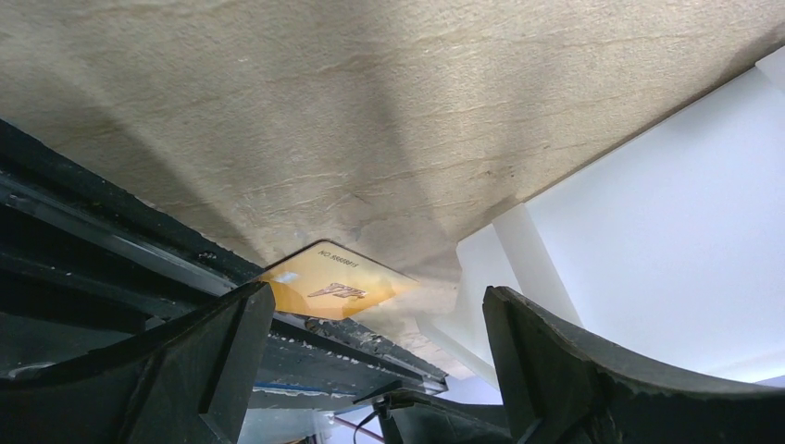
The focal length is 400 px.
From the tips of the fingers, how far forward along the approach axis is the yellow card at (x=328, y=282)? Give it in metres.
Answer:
0.018 metres.
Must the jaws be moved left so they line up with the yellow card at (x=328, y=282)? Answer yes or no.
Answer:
Yes.
